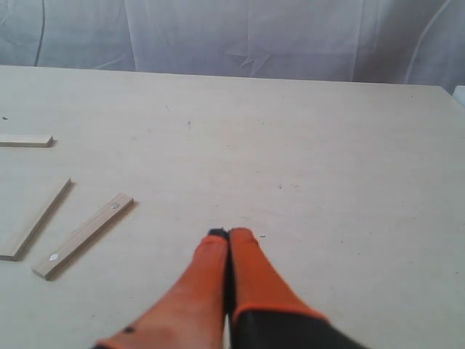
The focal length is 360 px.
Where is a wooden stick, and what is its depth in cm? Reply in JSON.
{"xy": [83, 235], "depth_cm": 34.3}
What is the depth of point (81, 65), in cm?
80.6
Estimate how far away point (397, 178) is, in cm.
42.7
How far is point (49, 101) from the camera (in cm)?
57.0
